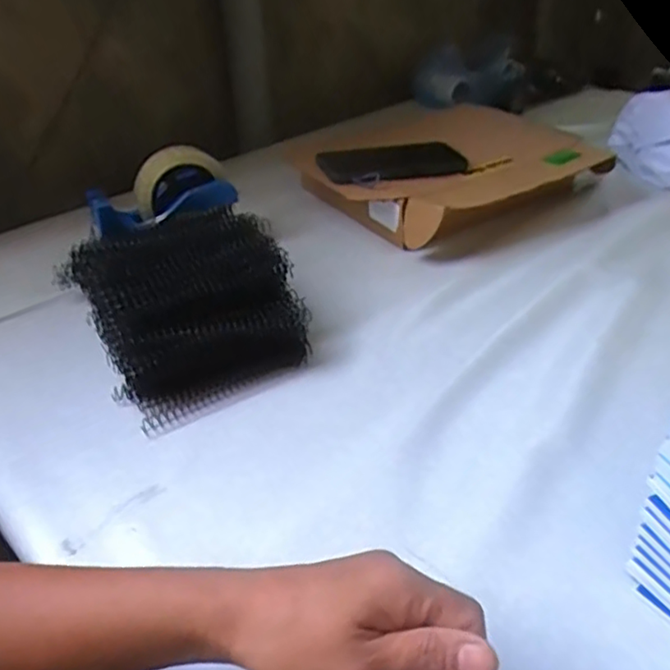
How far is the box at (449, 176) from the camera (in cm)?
79.4
